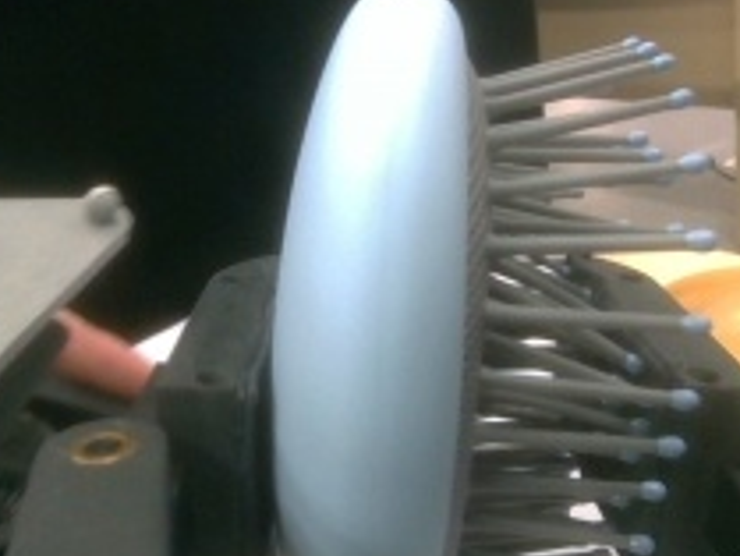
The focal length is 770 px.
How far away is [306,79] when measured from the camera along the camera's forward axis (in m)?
1.464

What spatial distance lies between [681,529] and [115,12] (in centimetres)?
131.7

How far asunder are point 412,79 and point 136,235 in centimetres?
133.9

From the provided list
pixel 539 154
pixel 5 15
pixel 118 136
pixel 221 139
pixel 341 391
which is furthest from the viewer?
pixel 221 139

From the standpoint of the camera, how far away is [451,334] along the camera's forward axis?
70mm

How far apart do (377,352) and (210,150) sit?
1.373 meters

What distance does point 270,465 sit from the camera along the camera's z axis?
77 millimetres

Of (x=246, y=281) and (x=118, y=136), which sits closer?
(x=246, y=281)

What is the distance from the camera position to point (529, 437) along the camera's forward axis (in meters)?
0.080

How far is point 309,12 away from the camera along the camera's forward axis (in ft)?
4.699

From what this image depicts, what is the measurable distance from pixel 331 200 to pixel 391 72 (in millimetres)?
15

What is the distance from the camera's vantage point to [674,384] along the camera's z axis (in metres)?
0.077

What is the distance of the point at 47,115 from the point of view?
3.958 ft

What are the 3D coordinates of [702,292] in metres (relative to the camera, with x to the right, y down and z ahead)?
(0.128, 0.005, 0.299)

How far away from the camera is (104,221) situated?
125mm

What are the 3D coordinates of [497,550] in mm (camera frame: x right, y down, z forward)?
(14, 30, 85)

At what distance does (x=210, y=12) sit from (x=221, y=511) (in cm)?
136.5

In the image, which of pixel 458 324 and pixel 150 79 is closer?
pixel 458 324

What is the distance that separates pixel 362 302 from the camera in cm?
6.8

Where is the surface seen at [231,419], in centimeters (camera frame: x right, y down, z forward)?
(-1.3, 1.4, 7.4)

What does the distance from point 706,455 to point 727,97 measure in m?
1.838

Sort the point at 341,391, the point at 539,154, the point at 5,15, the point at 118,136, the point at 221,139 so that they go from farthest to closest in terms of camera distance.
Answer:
the point at 221,139
the point at 118,136
the point at 5,15
the point at 539,154
the point at 341,391

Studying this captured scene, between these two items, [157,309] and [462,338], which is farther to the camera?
[157,309]
